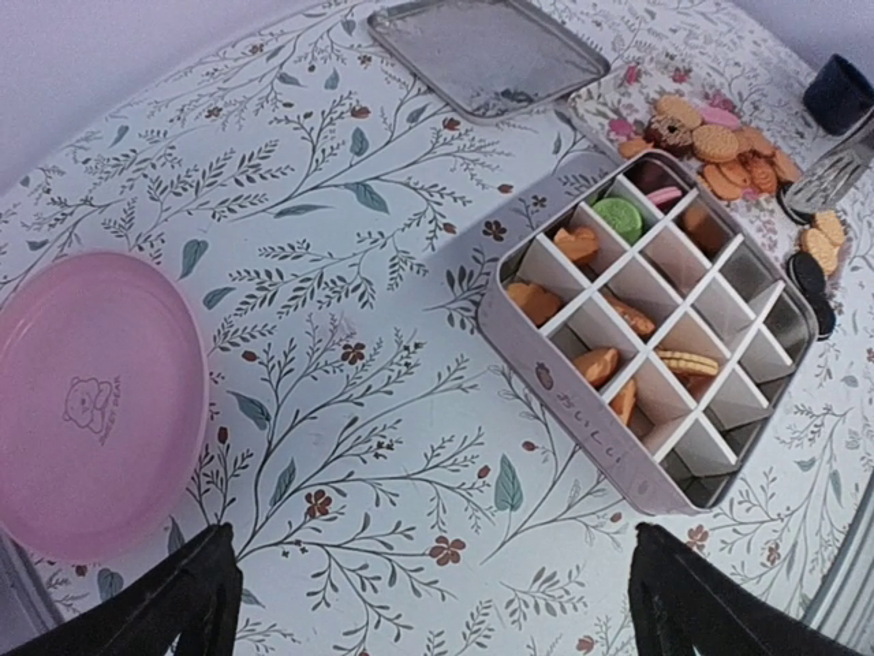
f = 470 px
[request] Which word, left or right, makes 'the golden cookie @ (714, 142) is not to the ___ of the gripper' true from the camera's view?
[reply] Left.
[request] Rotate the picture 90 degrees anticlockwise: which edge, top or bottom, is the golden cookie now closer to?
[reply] Top.
